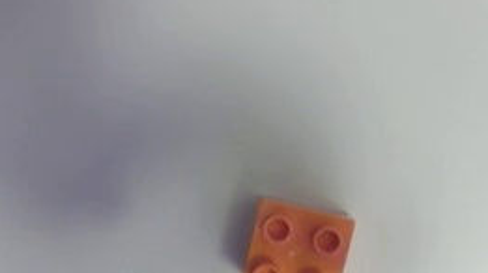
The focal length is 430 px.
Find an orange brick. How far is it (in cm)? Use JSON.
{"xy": [298, 251], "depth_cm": 13.5}
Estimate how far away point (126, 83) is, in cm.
15.8
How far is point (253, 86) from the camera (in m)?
0.15
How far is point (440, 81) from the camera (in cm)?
14.9
